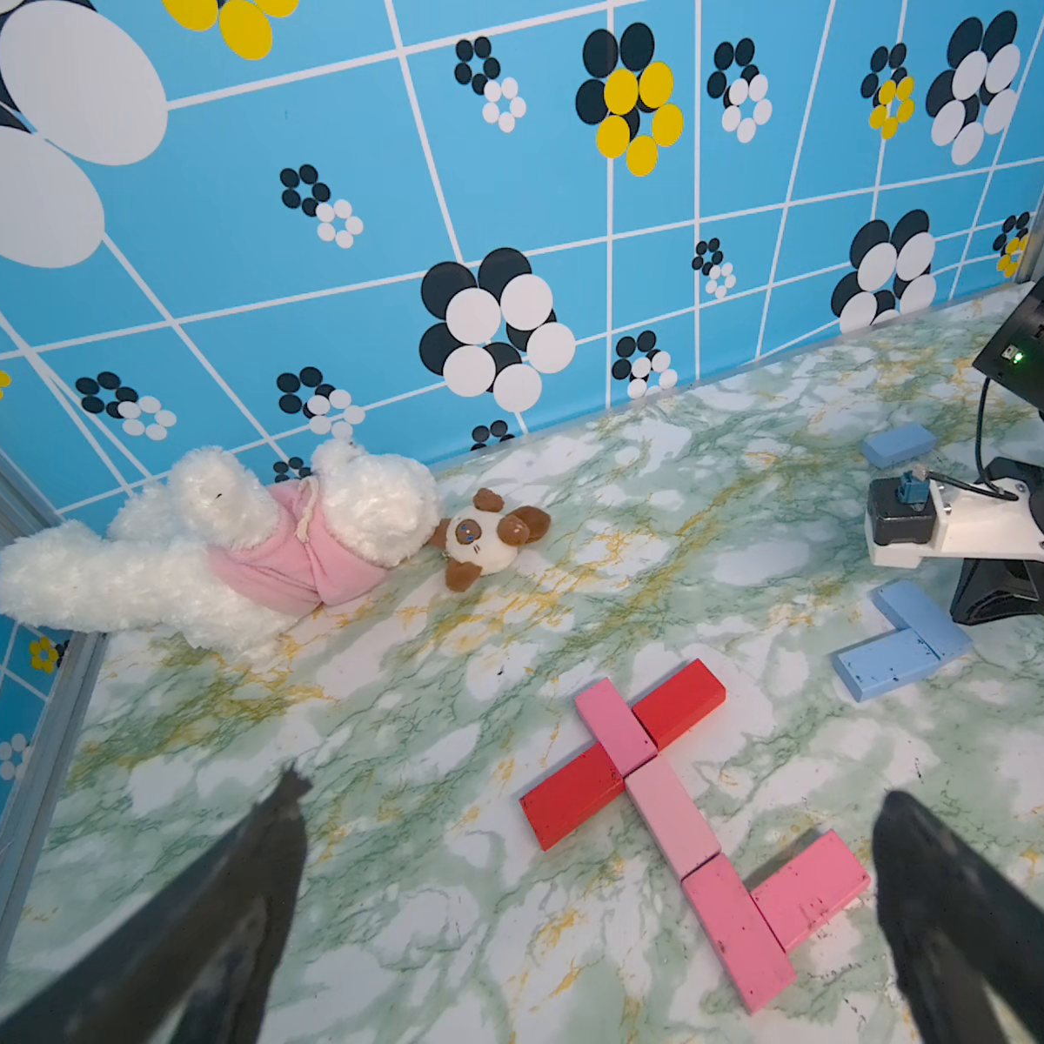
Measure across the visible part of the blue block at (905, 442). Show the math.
Physical size ≈ 6.8 cm
Endpoints: (865, 456), (931, 434)
Size in the image = √((931 - 865)² + (456 - 434)²) = 70 px
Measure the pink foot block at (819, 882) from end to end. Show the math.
Physical size ≈ 6.0 cm
Endpoints: (768, 924), (853, 855)
Size in the image = √((853 - 768)² + (924 - 855)²) = 109 px
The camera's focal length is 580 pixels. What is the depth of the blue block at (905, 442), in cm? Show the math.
Depth = focal length · physical size / size in the image = 580 · 6.8 / 70 = 56.3 cm
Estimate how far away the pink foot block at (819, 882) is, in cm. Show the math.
Depth = focal length · physical size / size in the image = 580 · 6.0 / 109 = 31.9 cm
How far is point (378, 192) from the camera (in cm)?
50.7
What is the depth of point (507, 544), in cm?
50.6
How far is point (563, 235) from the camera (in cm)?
58.6
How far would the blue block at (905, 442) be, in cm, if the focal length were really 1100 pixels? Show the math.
Depth = focal length · physical size / size in the image = 1100 · 6.8 / 70 = 106.9 cm
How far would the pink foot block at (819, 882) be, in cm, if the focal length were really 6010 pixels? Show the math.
Depth = focal length · physical size / size in the image = 6010 · 6.0 / 109 = 330.8 cm
